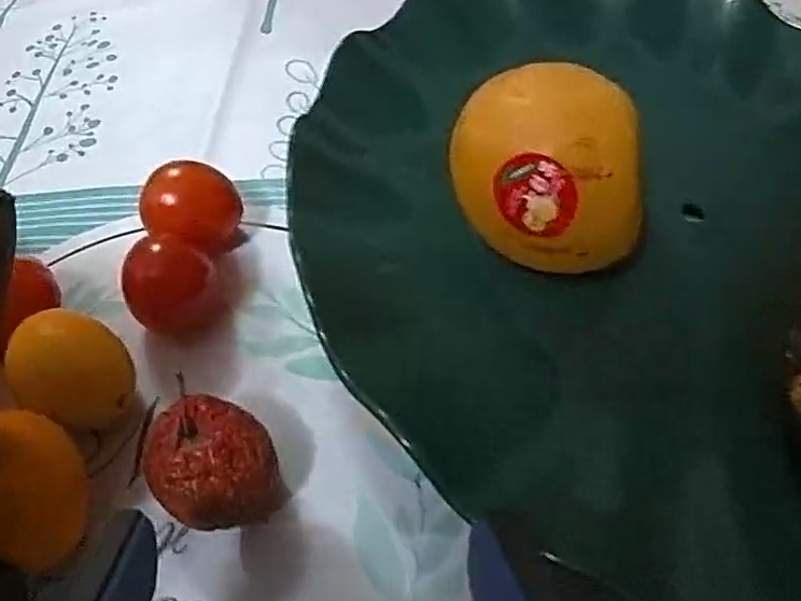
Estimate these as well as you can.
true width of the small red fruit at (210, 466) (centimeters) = 3.0
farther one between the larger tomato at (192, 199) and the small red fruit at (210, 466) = larger tomato
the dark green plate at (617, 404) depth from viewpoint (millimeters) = 148
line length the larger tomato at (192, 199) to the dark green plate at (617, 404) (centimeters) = 12.6
